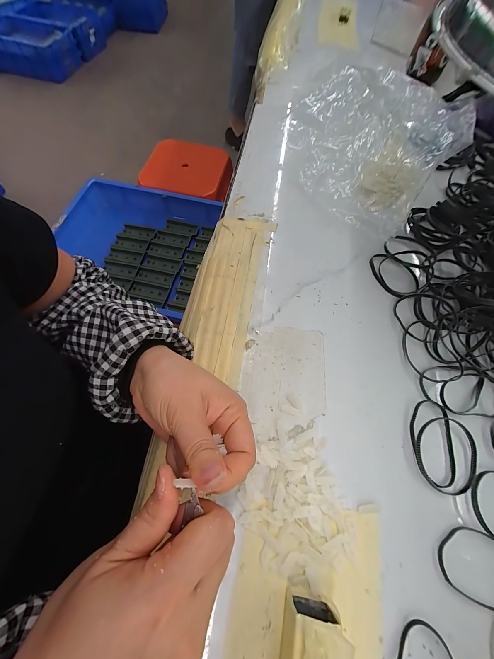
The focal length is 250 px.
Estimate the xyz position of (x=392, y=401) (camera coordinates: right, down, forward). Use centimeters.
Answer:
(14.6, 7.2, 24.8)

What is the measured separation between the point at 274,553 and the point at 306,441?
0.087m

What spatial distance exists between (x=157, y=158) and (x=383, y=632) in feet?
3.718

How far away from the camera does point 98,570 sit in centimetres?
12.6

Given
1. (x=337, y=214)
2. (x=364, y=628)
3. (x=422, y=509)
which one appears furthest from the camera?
(x=337, y=214)

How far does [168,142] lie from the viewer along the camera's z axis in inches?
33.93

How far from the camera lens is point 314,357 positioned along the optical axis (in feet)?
0.867

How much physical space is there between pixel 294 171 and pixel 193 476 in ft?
1.314

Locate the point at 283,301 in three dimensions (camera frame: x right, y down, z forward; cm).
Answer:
(4.3, -3.3, 29.1)

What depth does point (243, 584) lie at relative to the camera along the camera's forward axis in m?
0.185

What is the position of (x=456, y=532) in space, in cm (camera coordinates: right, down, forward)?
(17.3, 16.7, 20.3)

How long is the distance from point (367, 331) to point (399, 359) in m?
0.043

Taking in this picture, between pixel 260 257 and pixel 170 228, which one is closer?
pixel 260 257

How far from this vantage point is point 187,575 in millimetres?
120

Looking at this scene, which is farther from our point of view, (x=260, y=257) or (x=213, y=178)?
(x=213, y=178)

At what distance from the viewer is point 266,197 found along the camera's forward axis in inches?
13.98

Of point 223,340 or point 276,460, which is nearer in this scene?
point 276,460

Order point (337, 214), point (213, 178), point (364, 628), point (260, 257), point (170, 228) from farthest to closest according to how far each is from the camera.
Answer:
point (213, 178), point (170, 228), point (337, 214), point (260, 257), point (364, 628)

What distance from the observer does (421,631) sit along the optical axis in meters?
0.179

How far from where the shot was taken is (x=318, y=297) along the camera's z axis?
296 millimetres

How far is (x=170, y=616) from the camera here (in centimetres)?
11.1

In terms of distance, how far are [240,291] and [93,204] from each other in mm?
688

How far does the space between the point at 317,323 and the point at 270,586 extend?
9.06 inches
